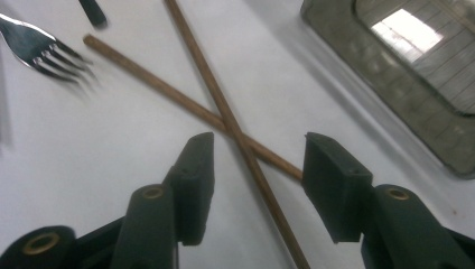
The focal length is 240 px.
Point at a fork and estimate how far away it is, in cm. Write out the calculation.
Pixel: (44, 53)
Edges: (33, 68), (50, 34)
Apparent size = sqrt((50 - 33)^2 + (68 - 34)^2) = 38 px
Actual size ≈ 2.5 cm
Depth = focal length * actual size / apparent size = 240 * 2.5 / 38 = 15.8 cm
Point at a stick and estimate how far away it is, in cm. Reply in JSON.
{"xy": [231, 123], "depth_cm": 14.3}
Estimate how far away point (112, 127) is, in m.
0.141
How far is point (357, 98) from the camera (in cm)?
15.6
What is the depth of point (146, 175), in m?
0.133
